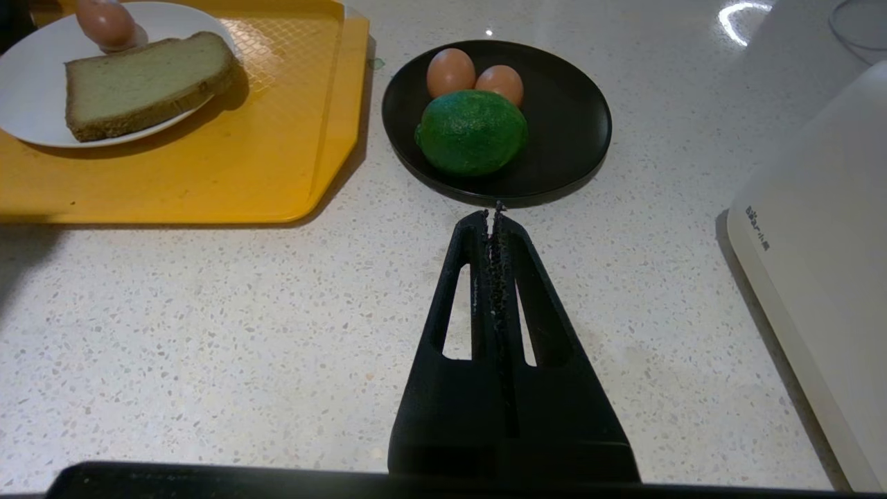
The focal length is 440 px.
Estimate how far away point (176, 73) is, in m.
0.377
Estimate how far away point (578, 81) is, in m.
0.417
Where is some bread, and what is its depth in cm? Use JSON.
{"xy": [134, 87], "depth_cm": 36.7}
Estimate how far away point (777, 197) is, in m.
0.288
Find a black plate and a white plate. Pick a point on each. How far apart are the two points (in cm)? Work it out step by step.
Black plate: at (565, 108), depth ~ 40.9 cm
White plate: at (57, 44), depth ~ 41.2 cm
Gap across the image ~ 48.2 cm
Depth gap = 41.2 - 40.9 = 0.3 cm
Distance = sqrt(gap across the image**2 + depth gap**2) = sqrt(48.2**2 + 0.3**2) = 48.2 cm
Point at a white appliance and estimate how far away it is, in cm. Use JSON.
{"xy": [808, 210], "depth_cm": 26.6}
